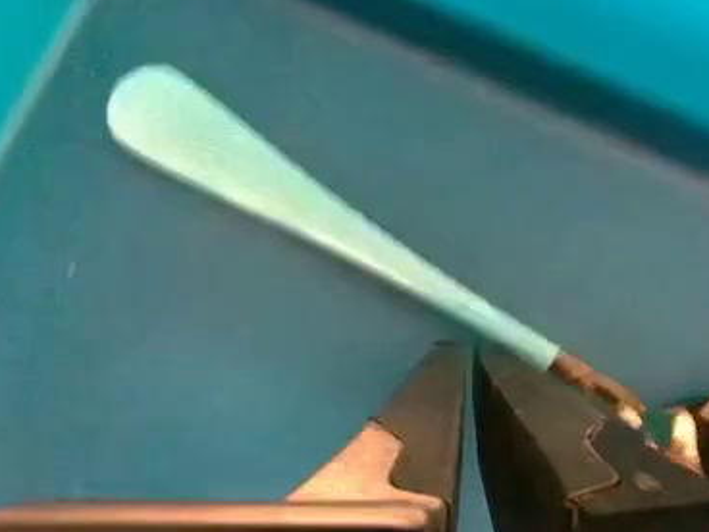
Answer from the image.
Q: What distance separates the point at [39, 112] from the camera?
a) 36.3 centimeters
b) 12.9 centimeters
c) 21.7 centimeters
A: b
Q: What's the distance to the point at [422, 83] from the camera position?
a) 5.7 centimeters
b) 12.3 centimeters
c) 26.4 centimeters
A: b
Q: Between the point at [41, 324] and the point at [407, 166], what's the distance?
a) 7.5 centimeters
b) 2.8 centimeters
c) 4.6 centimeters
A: a
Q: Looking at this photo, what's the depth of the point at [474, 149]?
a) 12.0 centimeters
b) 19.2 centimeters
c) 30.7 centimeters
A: a
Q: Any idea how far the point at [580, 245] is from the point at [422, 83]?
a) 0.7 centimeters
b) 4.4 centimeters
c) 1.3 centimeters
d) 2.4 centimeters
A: b
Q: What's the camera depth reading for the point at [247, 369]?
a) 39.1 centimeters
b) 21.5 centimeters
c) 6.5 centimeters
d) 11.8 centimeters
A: d
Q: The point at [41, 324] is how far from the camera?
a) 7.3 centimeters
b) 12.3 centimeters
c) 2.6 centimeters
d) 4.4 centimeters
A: b
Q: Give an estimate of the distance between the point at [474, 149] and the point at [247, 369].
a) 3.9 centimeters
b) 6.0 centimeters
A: b
